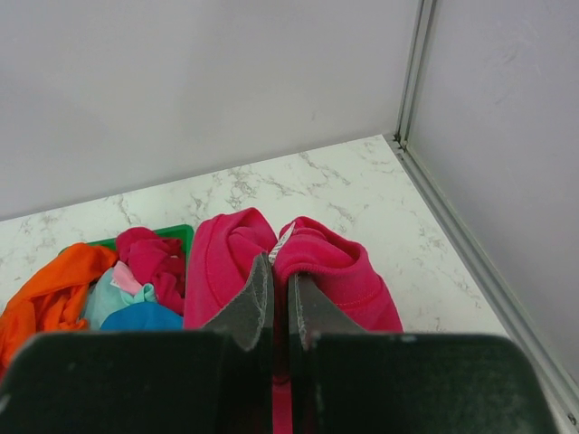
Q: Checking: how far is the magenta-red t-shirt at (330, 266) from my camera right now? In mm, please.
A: 138 mm
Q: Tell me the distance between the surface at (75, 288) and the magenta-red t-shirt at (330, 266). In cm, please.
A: 55.4 cm
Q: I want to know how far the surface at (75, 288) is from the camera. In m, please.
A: 0.555 m
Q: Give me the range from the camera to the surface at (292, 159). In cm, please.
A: 81.2 cm
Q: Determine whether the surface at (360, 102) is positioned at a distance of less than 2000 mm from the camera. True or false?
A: true
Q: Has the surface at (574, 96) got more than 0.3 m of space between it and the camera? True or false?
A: true
